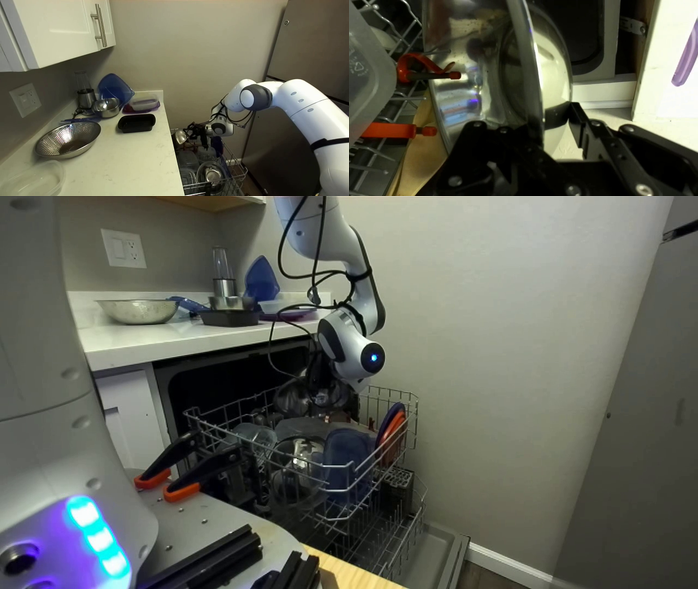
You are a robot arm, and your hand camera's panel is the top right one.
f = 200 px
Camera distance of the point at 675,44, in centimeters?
Roughly 24.0 cm
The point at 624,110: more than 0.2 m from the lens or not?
Yes
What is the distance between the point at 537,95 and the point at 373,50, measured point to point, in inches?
Roughly 6.5 in
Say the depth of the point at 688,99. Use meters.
Roughly 0.367 m
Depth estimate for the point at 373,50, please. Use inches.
Roughly 7.2 in
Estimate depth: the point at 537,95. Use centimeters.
Roughly 11.7 cm
